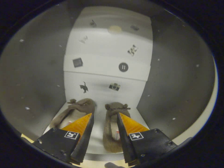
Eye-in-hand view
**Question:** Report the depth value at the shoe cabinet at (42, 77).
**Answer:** 13.2 centimeters

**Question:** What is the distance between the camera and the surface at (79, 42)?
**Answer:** 23.2 centimeters

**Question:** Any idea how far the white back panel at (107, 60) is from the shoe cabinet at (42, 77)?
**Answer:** 22.9 centimeters

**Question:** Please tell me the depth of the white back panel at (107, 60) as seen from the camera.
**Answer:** 26.9 centimeters

